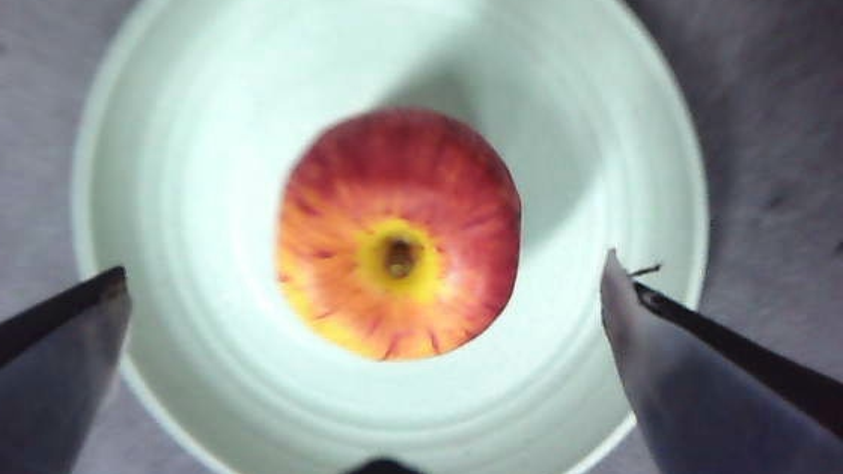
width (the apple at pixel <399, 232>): 6.2 cm
